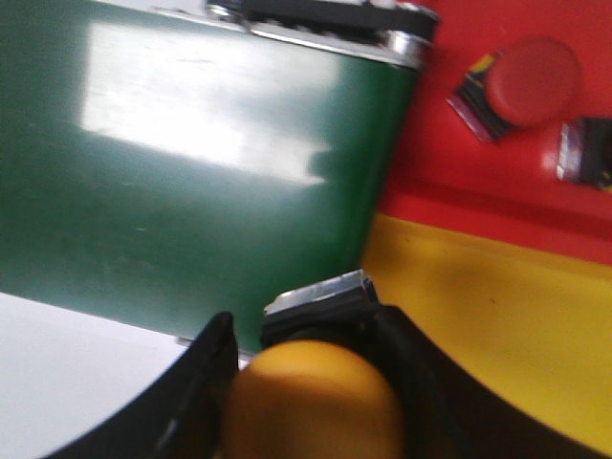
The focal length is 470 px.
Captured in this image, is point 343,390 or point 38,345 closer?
point 343,390

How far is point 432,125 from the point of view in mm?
270

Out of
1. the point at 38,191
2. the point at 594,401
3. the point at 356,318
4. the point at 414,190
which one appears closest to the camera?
the point at 356,318

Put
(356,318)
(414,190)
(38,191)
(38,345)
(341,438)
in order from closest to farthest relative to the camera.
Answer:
(341,438) → (356,318) → (38,191) → (414,190) → (38,345)

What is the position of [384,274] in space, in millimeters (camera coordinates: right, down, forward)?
(46, 33, 283)

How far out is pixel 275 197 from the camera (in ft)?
0.701

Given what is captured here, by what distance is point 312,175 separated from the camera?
211mm

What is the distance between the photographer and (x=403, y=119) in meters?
0.215

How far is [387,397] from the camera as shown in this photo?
9.5cm

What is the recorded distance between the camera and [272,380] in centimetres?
9.7

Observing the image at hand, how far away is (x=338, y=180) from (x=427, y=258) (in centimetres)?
10.0

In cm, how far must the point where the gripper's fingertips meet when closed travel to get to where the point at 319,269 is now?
9.9

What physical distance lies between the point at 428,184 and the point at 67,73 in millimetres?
194

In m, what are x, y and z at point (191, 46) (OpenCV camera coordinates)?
(-0.052, -0.077, 0.208)

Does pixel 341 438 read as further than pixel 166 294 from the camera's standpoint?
No

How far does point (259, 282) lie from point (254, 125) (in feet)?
0.237

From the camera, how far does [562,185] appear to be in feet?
0.880

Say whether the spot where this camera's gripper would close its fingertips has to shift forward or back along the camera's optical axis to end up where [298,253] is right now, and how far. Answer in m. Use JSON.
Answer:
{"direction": "forward", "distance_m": 0.099}

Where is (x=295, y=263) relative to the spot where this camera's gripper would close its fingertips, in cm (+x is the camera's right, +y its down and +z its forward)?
(-0.7, -1.2, 9.9)

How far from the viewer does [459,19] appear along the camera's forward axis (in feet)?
0.864

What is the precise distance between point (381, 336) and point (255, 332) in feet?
0.404

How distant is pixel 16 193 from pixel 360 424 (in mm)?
207

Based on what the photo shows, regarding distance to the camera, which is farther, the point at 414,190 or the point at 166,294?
the point at 414,190

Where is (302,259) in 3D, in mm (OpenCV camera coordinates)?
(-3, 18, 216)

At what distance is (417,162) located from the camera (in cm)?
27.3

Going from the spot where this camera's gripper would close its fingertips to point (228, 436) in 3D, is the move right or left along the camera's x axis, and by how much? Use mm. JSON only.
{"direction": "left", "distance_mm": 17}

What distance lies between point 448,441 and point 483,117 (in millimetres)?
190
